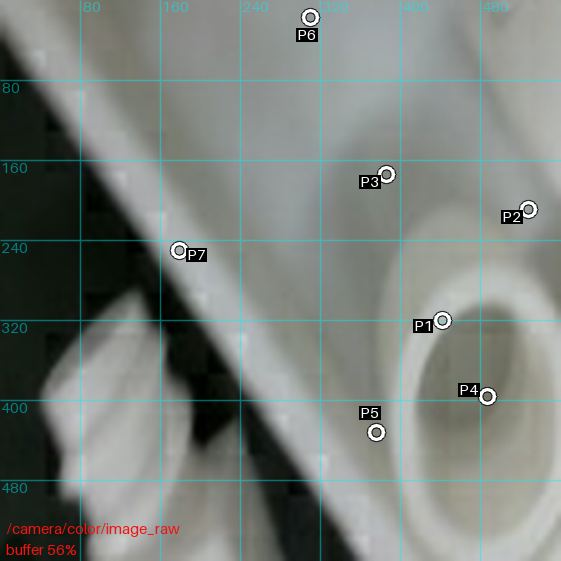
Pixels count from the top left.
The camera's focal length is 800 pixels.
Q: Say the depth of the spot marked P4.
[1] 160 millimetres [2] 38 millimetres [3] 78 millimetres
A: [1] 160 millimetres
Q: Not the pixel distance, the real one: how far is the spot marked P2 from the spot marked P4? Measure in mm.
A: 23 millimetres.
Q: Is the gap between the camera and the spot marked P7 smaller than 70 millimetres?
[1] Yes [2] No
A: [2] No
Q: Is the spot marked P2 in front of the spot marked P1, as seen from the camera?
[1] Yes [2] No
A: [2] No
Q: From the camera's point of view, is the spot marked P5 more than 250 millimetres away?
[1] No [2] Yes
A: [1] No
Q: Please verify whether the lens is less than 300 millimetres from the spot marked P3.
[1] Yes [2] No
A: [1] Yes
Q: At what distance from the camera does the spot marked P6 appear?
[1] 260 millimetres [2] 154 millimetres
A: [2] 154 millimetres
